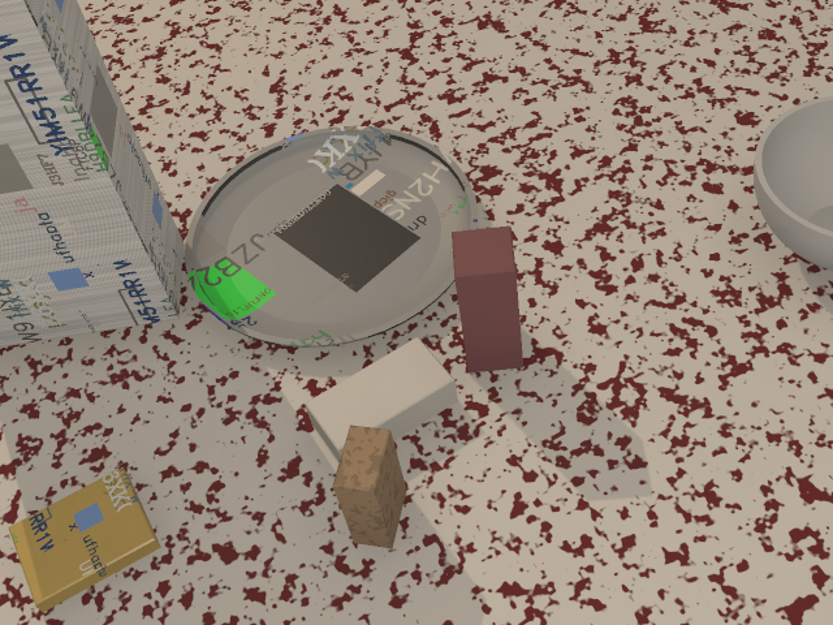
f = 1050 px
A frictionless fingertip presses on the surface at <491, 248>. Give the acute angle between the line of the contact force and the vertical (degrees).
0
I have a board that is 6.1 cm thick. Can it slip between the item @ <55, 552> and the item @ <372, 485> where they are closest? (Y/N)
Y
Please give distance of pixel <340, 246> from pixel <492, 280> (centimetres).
14.7
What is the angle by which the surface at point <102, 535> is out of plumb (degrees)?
90
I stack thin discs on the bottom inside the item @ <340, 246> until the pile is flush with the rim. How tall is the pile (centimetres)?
1.0
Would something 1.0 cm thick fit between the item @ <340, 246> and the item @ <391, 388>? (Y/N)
Y
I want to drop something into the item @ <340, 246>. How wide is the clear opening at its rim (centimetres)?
16.3
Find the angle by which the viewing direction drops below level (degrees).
51
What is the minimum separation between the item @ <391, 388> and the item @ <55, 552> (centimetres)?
9.2
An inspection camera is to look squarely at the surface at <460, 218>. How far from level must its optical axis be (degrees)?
66
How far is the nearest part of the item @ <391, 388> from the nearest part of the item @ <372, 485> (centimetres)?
1.4
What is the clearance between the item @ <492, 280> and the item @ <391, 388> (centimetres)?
1.4
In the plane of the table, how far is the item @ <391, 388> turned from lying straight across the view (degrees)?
33
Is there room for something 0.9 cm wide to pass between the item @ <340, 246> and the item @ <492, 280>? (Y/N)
Y
